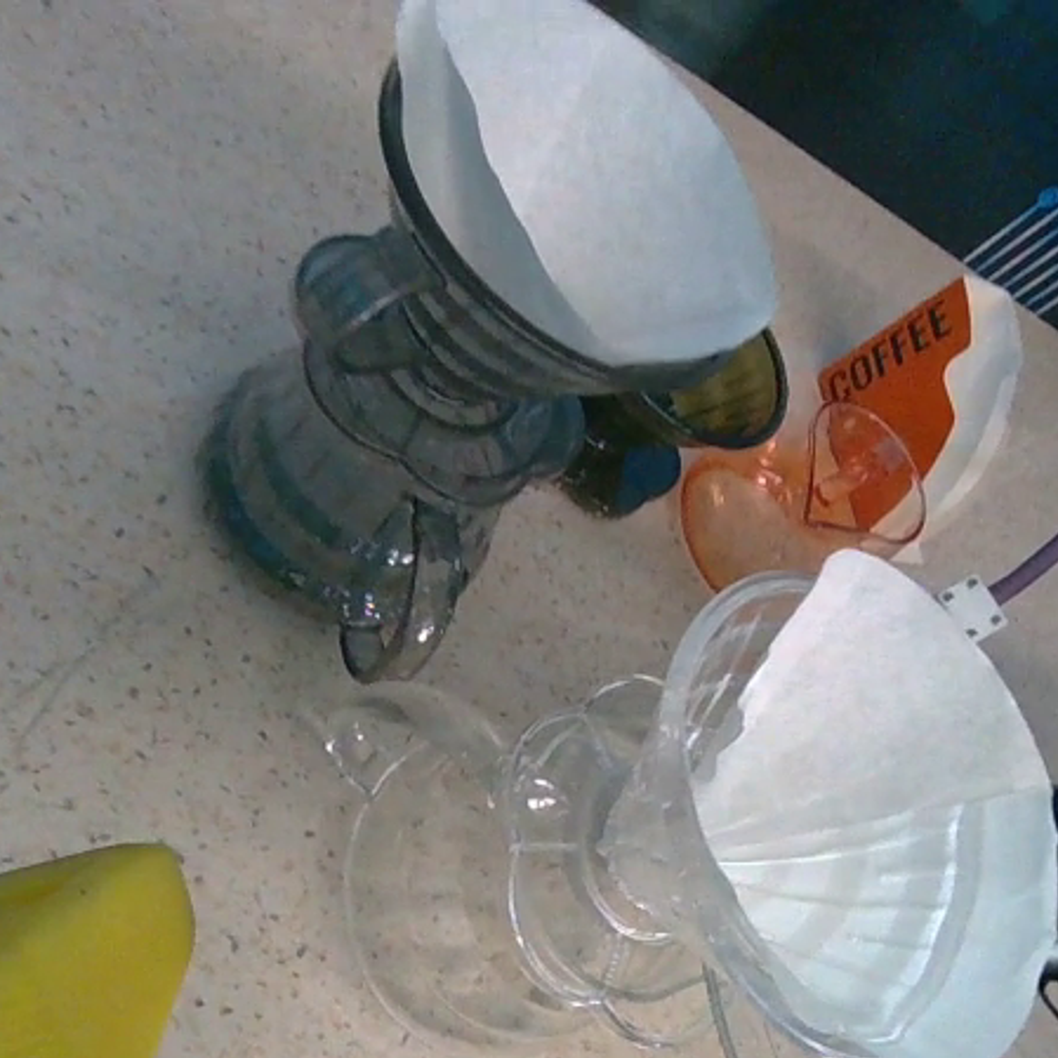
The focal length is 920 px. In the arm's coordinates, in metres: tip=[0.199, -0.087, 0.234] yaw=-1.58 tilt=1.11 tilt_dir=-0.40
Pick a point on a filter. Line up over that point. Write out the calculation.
Filter: at (894, 799)
Where the gripper would land: (143, 1002)
Gap right in the picture: about 0.132 m
Gap up in the picture: about 0.045 m
Picture right, in the arm's axes = (cos(yaw), sin(yaw)) = (cos(-1.58), sin(-1.58)) = (-0.009, -1.000)
Picture up, in the arm's axes = (-sin(yaw), cos(yaw)) = (1.000, -0.009)
Move = gap right * picture right + gap up * picture up = 0.132 * (-0.009, -1.000) + 0.045 * (1.000, -0.009) = (0.044, -0.132) m
Target = tip + move = (0.199, -0.087) + (0.044, -0.132) = (0.243, -0.219) m
Length of the move = sqrt(0.044^2 + (-0.132)^2) = 0.139 m
Already lined up (within 0.02 m)? 0.139 >= 0.02, so no
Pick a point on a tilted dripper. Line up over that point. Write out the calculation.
Tilted dripper: at (684, 778)
Where the gripper would land: (143, 1002)
Gap right in the picture: about 0.042 m
Gap up in the picture: about 0.029 m
Picture right, in the arm's axes = (cos(yaw), sin(yaw)) = (cos(-1.58), sin(-1.58)) = (-0.009, -1.000)
Picture up, in the arm's axes = (-sin(yaw), cos(yaw)) = (1.000, -0.009)
Move = gap right * picture right + gap up * picture up = 0.042 * (-0.009, -1.000) + 0.029 * (1.000, -0.009) = (0.029, -0.042) m
Target = tip + move = (0.199, -0.087) + (0.029, -0.042) = (0.228, -0.129) m
Length of the move = sqrt(0.029^2 + (-0.042)^2) = 0.051 m
Already lined up (within 0.02 m)? 0.051 >= 0.02, so no
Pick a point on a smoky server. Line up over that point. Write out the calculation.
Smoky server: at (342, 472)
Where the gripper would land: (143, 1002)
Gap right in the picture: about 0.007 m
Gap up in the picture: about 0.142 m
Picture right, in the arm's axes = (cos(yaw), sin(yaw)) = (cos(-1.58), sin(-1.58)) = (-0.009, -1.000)
Picture up, in the arm's axes = (-sin(yaw), cos(yaw)) = (1.000, -0.009)
Move = gap right * picture right + gap up * picture up = 0.007 * (-0.009, -1.000) + 0.142 * (1.000, -0.009) = (0.142, -0.008) m
Target = tip + move = (0.199, -0.087) + (0.142, -0.008) = (0.341, -0.095) m
Length of the move = sqrt(0.142^2 + (-0.008)^2) = 0.142 m
Already lined up (within 0.02 m)? 0.142 >= 0.02, so no
